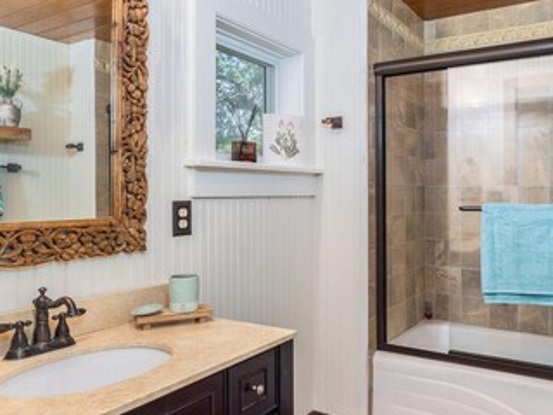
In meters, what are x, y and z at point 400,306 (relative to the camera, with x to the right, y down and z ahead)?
(0.67, 0.52, 2.43)

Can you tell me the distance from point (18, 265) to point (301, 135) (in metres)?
1.32

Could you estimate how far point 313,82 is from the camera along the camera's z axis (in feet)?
7.79

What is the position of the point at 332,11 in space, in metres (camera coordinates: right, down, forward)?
(0.30, -1.00, 2.35)

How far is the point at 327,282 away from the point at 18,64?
62.2 inches

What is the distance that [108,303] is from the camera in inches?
61.5

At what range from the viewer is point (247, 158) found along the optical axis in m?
2.05

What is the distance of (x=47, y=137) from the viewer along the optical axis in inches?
56.6

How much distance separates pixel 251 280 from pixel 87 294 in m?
0.71

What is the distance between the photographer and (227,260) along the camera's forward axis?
197 centimetres

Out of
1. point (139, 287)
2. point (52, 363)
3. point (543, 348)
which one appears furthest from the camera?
point (543, 348)

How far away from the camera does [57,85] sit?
1.46 m

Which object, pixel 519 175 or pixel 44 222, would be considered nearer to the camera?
pixel 44 222

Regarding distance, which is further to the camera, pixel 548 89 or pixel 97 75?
pixel 548 89

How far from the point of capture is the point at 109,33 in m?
1.56

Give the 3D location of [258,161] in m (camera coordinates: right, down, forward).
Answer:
(-0.06, -0.21, 2.16)

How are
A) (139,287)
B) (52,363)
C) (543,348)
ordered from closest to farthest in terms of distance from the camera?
(52,363)
(139,287)
(543,348)

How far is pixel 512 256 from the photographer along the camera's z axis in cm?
201

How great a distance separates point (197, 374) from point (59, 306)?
0.51 metres

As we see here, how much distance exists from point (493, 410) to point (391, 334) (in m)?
0.59

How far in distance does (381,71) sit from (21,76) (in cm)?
151

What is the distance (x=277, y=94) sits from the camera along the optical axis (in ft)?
7.72

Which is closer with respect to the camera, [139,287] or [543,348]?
[139,287]
